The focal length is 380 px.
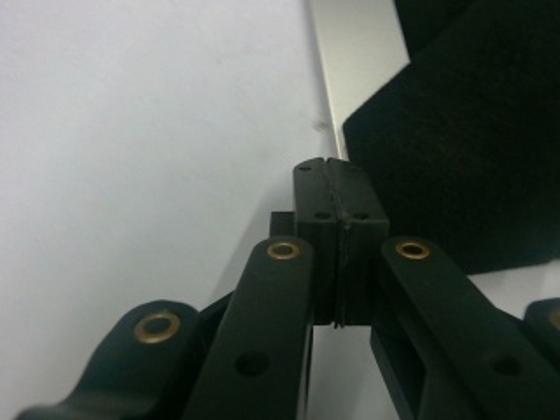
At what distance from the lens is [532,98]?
4.82 inches

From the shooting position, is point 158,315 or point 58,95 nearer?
point 158,315

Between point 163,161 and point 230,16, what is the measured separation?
0.060 m

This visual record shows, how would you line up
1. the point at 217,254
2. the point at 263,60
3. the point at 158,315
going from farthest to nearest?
1. the point at 263,60
2. the point at 217,254
3. the point at 158,315

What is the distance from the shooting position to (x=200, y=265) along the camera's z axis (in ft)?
0.352

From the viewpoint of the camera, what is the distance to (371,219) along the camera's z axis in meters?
0.078

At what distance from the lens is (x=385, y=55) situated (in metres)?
0.130

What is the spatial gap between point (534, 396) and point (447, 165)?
0.085 m

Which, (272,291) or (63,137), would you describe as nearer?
(272,291)

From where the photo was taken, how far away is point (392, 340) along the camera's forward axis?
0.074m

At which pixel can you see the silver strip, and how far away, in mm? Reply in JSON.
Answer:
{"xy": [356, 62], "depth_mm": 129}

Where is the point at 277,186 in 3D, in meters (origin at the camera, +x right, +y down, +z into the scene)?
(-0.001, -0.007, 0.115)

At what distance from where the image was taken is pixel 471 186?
11.5cm

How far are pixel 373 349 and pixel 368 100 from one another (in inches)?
3.13

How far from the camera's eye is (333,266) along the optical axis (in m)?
0.082

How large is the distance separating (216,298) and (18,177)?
70mm

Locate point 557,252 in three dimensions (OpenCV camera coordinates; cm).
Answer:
(8.3, 1.3, 10.8)

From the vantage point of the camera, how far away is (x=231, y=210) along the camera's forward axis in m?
0.112
